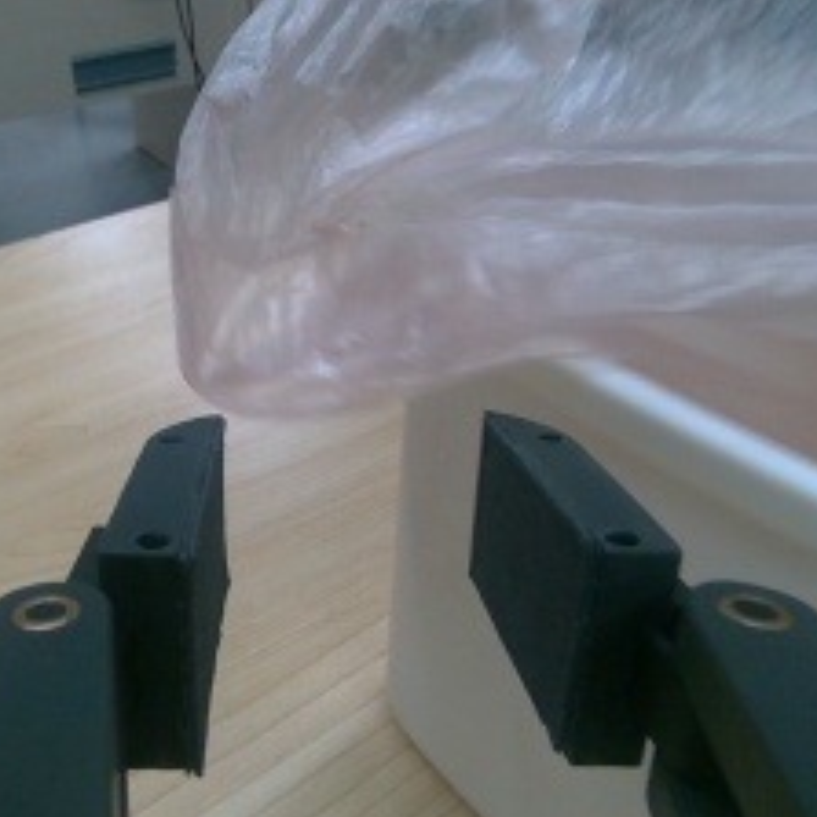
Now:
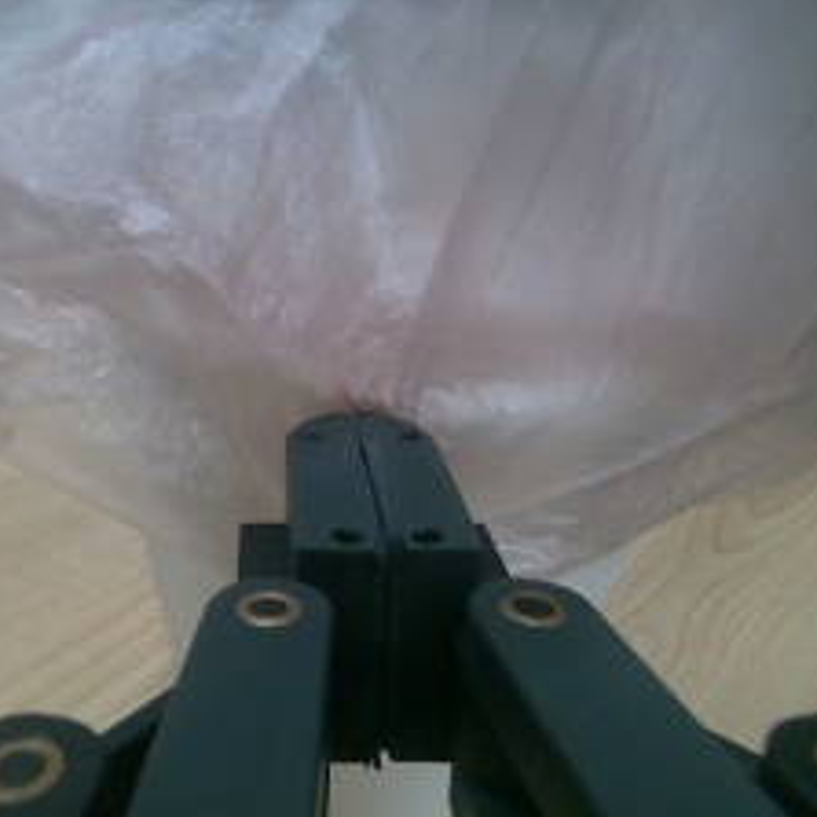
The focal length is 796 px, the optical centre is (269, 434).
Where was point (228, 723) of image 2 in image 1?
on the gripper
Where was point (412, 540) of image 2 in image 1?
on the gripper
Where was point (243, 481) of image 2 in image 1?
hidden
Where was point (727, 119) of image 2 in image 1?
out of view
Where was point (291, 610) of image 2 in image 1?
on the gripper
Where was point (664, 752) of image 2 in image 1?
on the gripper
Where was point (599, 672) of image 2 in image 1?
on the gripper
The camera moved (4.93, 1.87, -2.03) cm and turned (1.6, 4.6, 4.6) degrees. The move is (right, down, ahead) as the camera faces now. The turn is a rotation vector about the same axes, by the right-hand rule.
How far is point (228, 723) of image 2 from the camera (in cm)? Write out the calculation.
In image 1: it moves with the camera, so can't triangulate
Estimated depth ≈ 5.6 cm
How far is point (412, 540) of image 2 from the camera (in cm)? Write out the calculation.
In image 1: it moves with the camera, so can't triangulate
Estimated depth ≈ 7.9 cm
